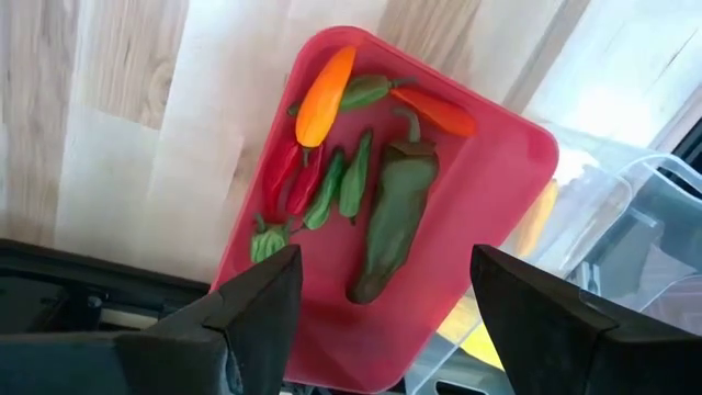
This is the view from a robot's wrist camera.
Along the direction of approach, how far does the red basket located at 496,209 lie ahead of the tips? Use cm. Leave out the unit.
7.5
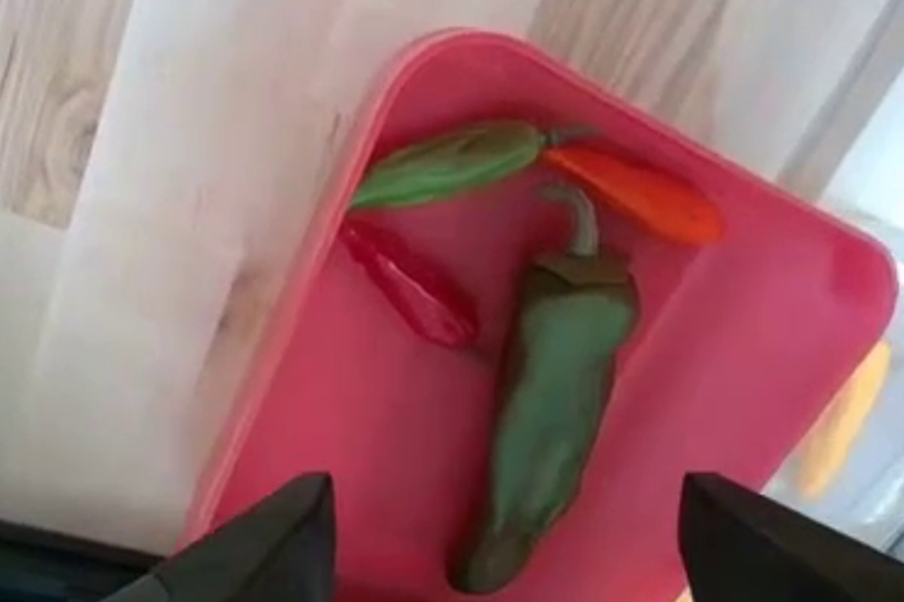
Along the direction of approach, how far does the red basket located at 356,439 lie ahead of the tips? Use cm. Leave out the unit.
13.0
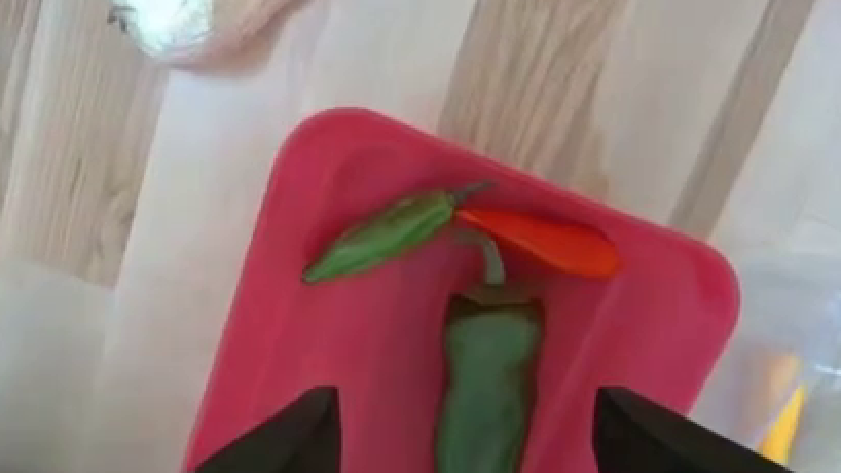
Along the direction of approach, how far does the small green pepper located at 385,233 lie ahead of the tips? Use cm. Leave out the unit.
11.8
